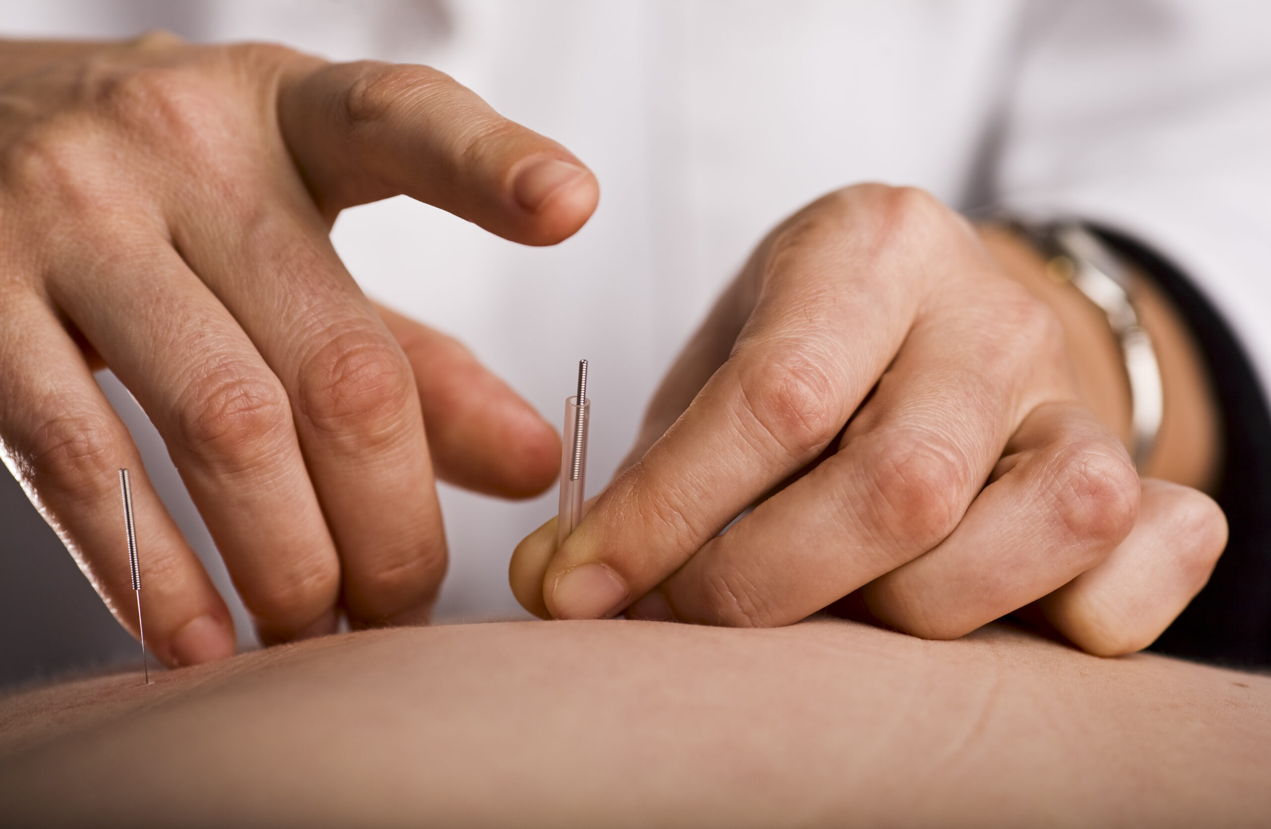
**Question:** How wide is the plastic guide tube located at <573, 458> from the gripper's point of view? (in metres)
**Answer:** 0.004 metres.

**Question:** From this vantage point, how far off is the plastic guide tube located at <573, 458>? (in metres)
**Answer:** 0.197 metres.

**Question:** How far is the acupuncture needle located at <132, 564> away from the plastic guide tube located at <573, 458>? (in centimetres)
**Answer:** 7.9 centimetres.

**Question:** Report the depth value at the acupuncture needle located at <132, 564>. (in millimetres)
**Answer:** 208 millimetres.

